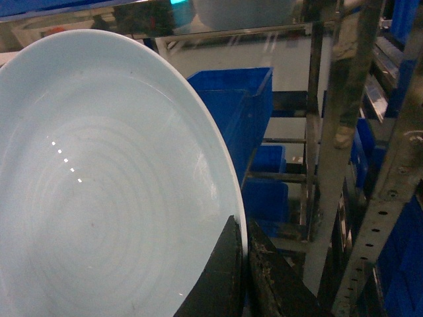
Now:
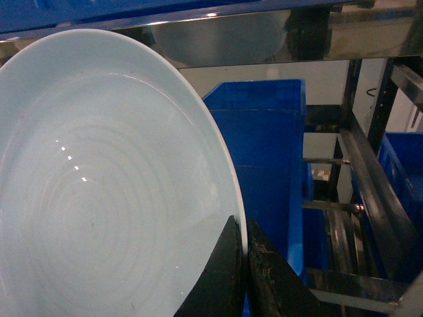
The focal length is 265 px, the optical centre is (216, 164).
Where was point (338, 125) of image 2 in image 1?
[306, 110]
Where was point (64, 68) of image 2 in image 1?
moved
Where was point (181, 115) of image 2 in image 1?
moved
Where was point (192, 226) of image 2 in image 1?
moved
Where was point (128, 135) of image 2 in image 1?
moved
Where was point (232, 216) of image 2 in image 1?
on the gripper
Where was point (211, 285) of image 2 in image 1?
on the gripper
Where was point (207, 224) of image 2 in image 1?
moved
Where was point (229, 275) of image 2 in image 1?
on the gripper
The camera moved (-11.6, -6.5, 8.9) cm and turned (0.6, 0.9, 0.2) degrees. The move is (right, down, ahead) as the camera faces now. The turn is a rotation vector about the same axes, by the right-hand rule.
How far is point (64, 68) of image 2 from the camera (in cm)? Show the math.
Match in image 1: it moved, so can't triangulate
Depth by eye ≈ 12.8 cm
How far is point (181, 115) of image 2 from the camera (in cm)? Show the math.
Match in image 1: it moved, so can't triangulate
Depth by eye ≈ 10.7 cm
